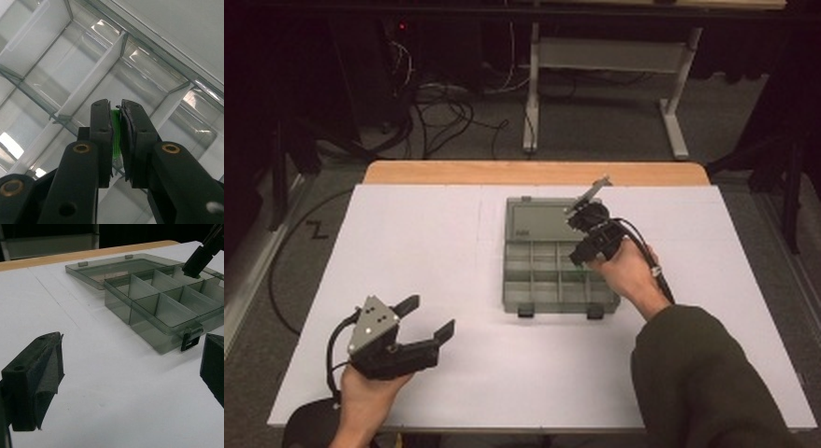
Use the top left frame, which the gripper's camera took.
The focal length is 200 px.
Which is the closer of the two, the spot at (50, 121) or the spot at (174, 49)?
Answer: spot at (50, 121)
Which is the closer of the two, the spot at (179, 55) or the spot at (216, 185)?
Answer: spot at (216, 185)
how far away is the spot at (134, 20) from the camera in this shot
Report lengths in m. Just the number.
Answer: 0.159
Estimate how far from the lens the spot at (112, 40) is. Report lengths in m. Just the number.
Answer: 0.156
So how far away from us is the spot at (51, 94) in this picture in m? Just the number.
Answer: 0.153
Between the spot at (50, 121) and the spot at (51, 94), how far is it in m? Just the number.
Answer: 0.047
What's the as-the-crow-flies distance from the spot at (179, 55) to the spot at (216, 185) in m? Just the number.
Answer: 0.122
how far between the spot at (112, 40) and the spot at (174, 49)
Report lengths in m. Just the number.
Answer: 0.047
